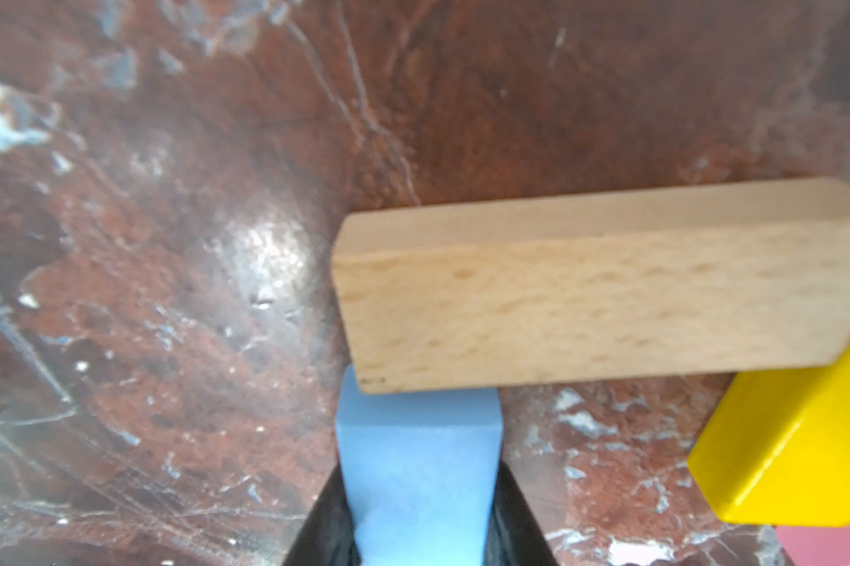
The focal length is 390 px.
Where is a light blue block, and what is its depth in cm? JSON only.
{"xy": [422, 441], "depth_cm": 6.8}
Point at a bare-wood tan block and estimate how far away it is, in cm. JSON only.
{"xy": [715, 277], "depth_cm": 5.3}
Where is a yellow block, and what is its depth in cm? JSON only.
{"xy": [812, 439], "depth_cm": 6.9}
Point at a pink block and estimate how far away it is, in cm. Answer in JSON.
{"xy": [846, 563], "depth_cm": 9.1}
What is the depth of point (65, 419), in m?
0.09
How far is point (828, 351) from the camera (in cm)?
5.9
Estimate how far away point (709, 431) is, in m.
0.09
